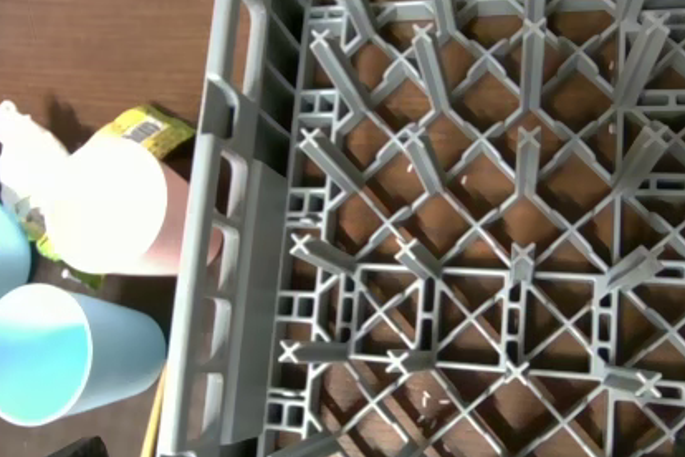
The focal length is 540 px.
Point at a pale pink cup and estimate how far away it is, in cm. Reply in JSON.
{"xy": [118, 206], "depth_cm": 29.4}
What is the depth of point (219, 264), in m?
0.306
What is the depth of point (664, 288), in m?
0.297
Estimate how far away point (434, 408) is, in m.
0.324
